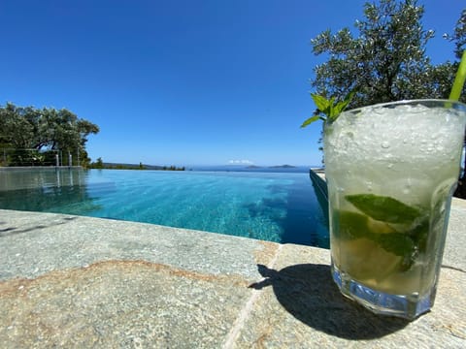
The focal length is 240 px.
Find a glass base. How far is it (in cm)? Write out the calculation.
Pixel: (383, 299)
Edge pixels: (333, 279), (428, 310)
Size in pixels = √((428 - 333)² + (310 - 279)²) = 100 px
Physical size ≈ 6.0 cm
Depth = focal length × physical size / size in pixels = 240 × 6.0 / 100 = 14.4 cm
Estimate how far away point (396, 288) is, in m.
0.142
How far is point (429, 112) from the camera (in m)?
0.140
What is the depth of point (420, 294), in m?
0.143
